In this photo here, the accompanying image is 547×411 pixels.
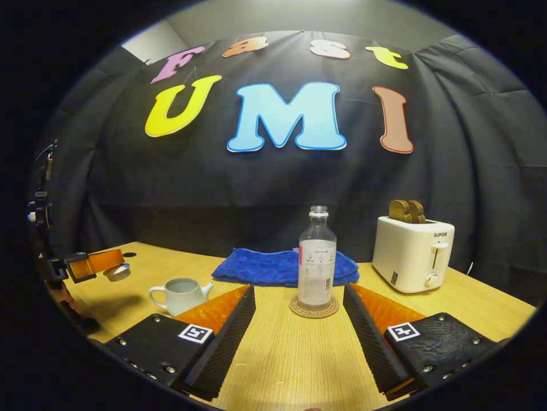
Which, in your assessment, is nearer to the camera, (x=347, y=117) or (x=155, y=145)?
(x=347, y=117)

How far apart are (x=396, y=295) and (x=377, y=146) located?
0.463m

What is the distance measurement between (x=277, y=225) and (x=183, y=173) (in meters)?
0.350

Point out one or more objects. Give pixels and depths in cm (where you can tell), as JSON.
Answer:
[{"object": "light wooden table", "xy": [285, 365]}, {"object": "round coaster", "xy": [314, 307], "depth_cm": 24.1}, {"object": "folded blue towel", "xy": [268, 268], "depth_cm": 38.9}, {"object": "white toaster", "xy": [412, 254], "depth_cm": 23.5}, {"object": "water bottle", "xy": [317, 260]}, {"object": "open white teapot", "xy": [181, 294], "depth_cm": 19.7}]

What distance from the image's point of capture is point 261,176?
19.36 inches

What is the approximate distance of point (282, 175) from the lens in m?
0.485

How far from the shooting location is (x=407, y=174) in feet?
1.452

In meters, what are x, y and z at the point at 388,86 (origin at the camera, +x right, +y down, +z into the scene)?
(0.412, -0.531, 0.435)

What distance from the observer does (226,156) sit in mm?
503

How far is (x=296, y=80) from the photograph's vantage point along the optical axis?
479 millimetres

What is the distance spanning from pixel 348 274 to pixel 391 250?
10.9 centimetres

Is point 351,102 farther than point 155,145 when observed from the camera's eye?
No

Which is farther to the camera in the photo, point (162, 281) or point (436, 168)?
point (436, 168)

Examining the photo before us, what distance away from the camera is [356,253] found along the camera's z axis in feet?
1.534

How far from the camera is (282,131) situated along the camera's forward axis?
483 mm

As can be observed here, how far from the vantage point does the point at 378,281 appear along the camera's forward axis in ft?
1.069

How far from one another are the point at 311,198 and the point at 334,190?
0.224 ft

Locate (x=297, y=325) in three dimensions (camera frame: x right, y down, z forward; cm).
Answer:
(2.9, 20.2, 21.1)
